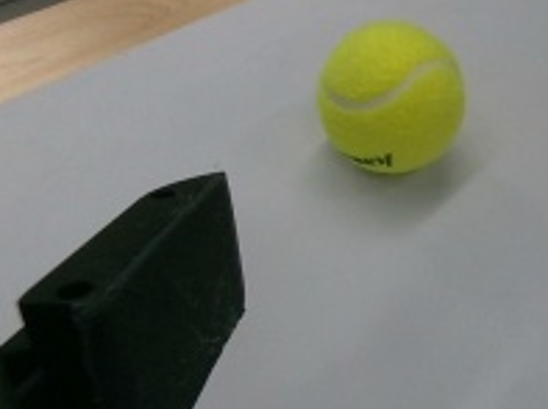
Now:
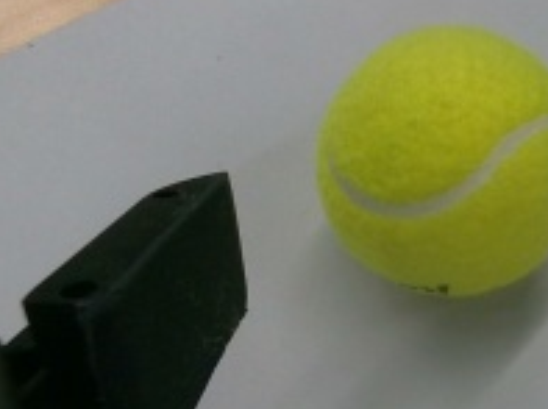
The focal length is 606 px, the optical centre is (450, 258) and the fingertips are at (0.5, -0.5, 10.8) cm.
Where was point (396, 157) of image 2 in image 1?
[361, 76]
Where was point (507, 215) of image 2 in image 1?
[420, 107]
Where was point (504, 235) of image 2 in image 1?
[420, 119]
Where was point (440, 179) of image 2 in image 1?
[384, 86]
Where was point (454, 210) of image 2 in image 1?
[392, 103]
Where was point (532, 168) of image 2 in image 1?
[432, 84]
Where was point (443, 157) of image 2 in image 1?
[385, 75]
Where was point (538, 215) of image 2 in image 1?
[437, 110]
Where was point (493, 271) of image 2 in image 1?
[416, 143]
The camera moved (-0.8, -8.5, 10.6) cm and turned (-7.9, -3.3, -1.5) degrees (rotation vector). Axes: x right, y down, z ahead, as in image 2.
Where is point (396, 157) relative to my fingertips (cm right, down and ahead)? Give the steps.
Match in image 1: (361, 76)
Lens distortion: small
Without the rotation = (361, 76) rotated by (7.9, 3.3, 1.5) degrees = (399, -20)
Shift in y = -20 - 157 = -177 px
Pixels from centre = -20 - 258 = -278 px
Depth = (focal length · move down - pixels from centre · move ahead) / shift = (606 · (-8.5) - (-278) · 10.6) / (-177) = (-5151 - (-2946.8)) / (-177) = -2204.2 / (-177) = 12.5 cm
Right of the camera = (x - centre x) · depth / focal length = (396 - 450) · 12.5 / 606 = -1.1 cm
Down from the camera = (y - centre y) · depth / focal length = (157 - 258) · 12.5 / 606 = -2.1 cm
Offset = (right, down, depth) - fingertips = (-1.1, -2.1, 12.5) - (0.5, -0.5, 10.8) = (-1.6, -1.6, 1.7) cm
Would the fingertips close on that exact spot? no
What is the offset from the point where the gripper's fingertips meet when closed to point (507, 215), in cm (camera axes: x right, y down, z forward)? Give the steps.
Match in image 1: (420, 107)
Lens distortion: small
Without the rotation = (420, 107) rotated by (7.9, 3.3, 1.5) degrees = (460, 14)
Shift in y = 14 - 215 = -201 px
Pixels from centre = 14 - 258 = -244 px
Depth = (focal length · move down - pixels from centre · move ahead) / shift = (606 · (-8.5) - (-244) · 10.6) / (-201) = (-5151 - (-2586.4)) / (-201) = -2564.6 / (-201) = 12.8 cm
Right of the camera = (x - centre x) · depth / focal length = (507 - 450) · 12.8 / 606 = 1.2 cm
Down from the camera = (y - centre y) · depth / focal length = (215 - 258) · 12.8 / 606 = -0.9 cm
Offset = (right, down, depth) - fingertips = (1.2, -0.9, 12.8) - (0.5, -0.5, 10.8) = (0.7, -0.4, 2.0) cm
Would the fingertips close on that exact spot? no
